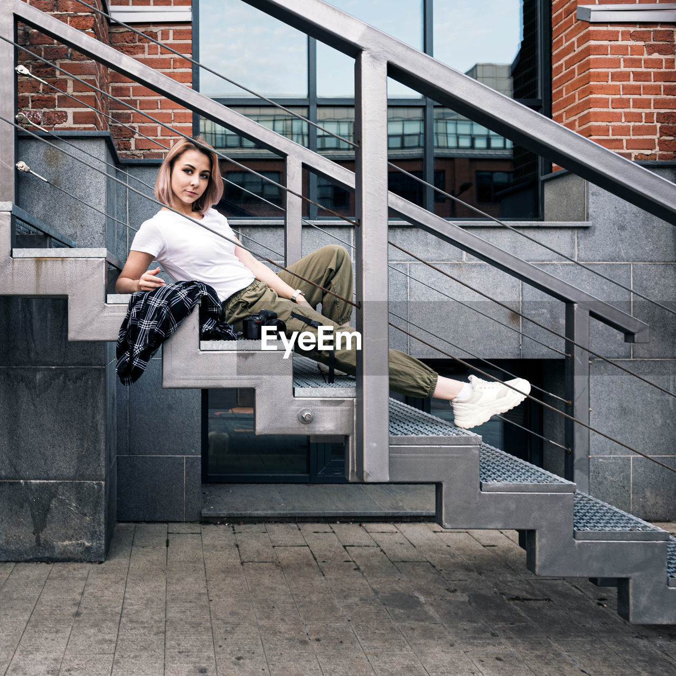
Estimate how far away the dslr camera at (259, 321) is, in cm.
238.9
